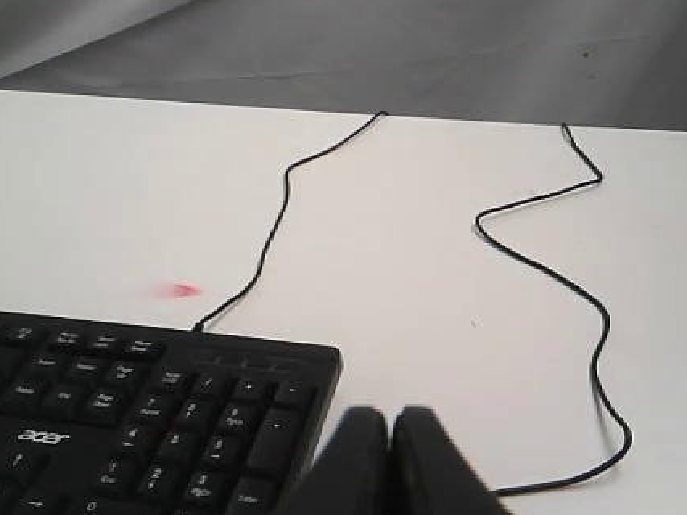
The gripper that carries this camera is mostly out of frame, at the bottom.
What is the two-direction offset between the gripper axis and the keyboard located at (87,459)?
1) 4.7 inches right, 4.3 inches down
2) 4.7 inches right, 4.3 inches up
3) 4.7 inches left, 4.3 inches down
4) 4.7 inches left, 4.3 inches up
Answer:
3
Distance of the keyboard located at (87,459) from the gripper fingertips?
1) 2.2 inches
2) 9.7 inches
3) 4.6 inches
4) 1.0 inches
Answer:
2
